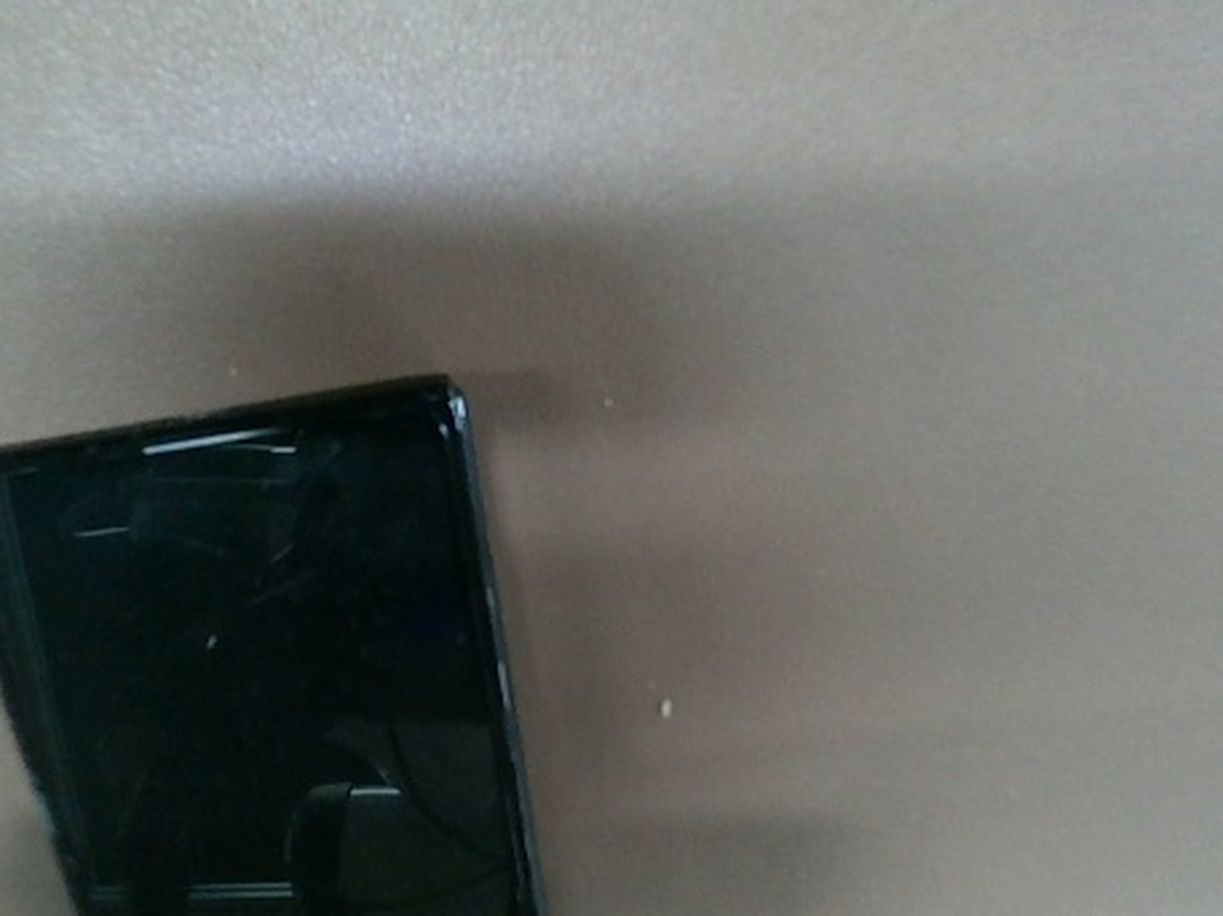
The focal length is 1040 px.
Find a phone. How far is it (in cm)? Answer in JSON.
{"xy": [236, 612], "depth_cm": 14.1}
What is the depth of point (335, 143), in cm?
12.9
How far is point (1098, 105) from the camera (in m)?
0.13
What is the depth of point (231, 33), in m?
0.12
